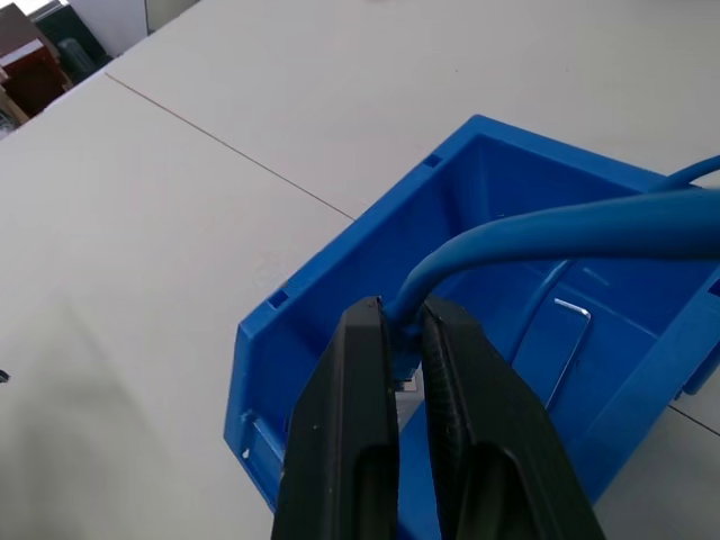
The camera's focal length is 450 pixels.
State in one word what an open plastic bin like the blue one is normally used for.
Storage

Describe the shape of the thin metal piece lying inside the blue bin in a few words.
A thin rod with a bent end

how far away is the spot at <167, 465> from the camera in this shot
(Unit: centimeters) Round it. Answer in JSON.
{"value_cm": 25}

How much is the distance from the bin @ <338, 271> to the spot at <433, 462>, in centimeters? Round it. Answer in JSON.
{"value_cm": 11}

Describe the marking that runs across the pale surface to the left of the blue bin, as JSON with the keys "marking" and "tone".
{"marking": "thin straight line", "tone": "dark"}

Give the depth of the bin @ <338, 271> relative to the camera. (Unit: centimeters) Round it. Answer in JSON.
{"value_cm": 18}

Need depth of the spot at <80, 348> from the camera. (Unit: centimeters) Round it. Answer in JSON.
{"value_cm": 33}

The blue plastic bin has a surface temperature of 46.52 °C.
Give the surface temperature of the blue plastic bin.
46.52 °C

